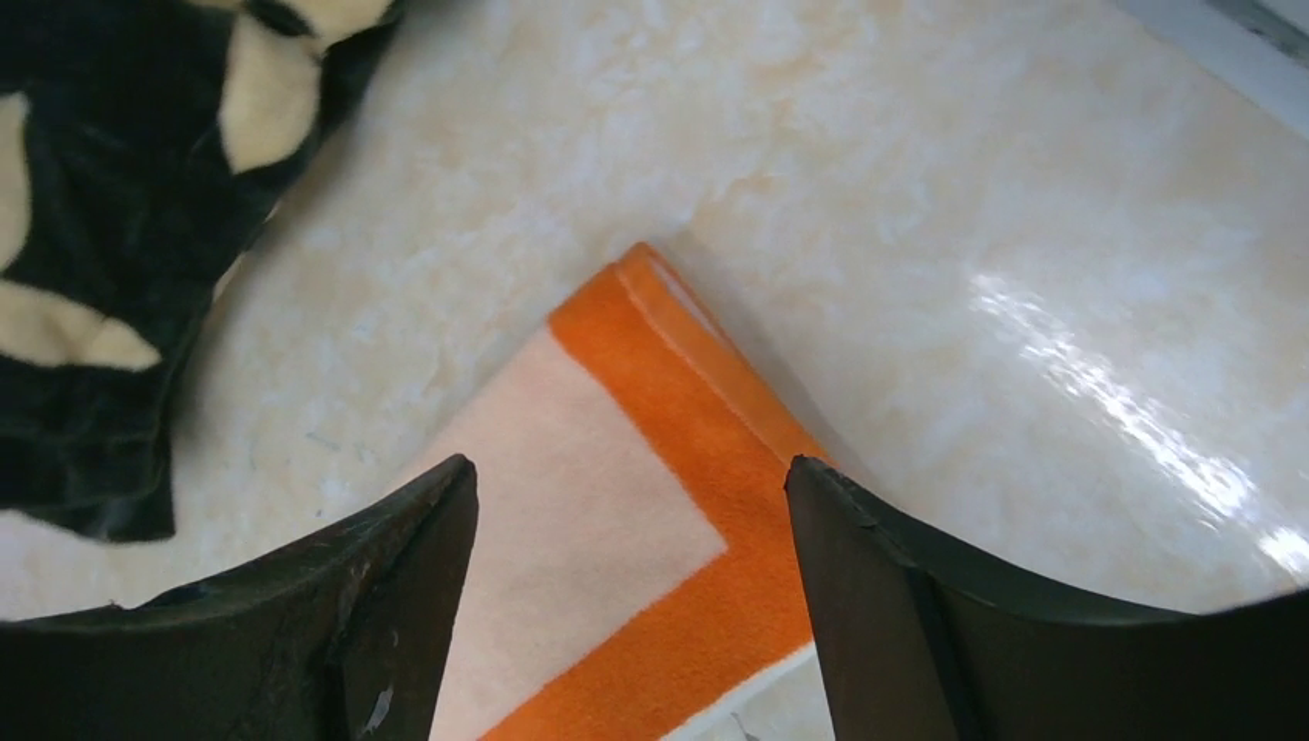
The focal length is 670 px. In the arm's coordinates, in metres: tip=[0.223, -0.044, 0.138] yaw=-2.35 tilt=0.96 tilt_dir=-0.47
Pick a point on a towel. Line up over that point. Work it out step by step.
Towel: at (633, 621)
Spot straight below the gripper: (762, 436)
Gap right in the picture ≈ -0.056 m
Gap up in the picture ≈ -0.080 m
Picture right, in the arm's axes = (cos(yaw), sin(yaw)) = (cos(-2.35), sin(-2.35)) = (-0.703, -0.711)
Picture up, in the arm's axes = (-sin(yaw), cos(yaw)) = (0.711, -0.703)
Move = gap right * picture right + gap up * picture up = -0.056 * (-0.703, -0.711) + (-0.080) * (0.711, -0.703) = (-0.018, 0.096) m
Target = tip + move = (0.223, -0.044) + (-0.018, 0.096) = (0.205, 0.052) m
Length of the move = sqrt((-0.018)^2 + 0.096^2) = 0.098 m
Already lined up (within 0.02 m)? 0.098 >= 0.02, so no
